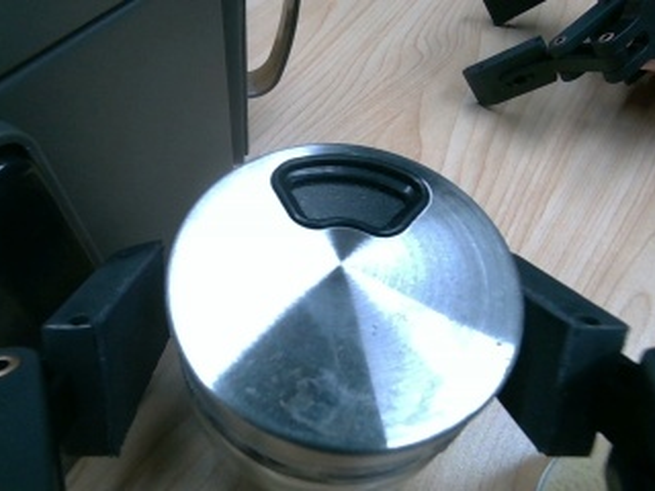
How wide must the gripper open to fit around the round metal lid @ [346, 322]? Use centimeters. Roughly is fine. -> 6 centimeters
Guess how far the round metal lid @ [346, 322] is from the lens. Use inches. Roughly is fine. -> 3 inches
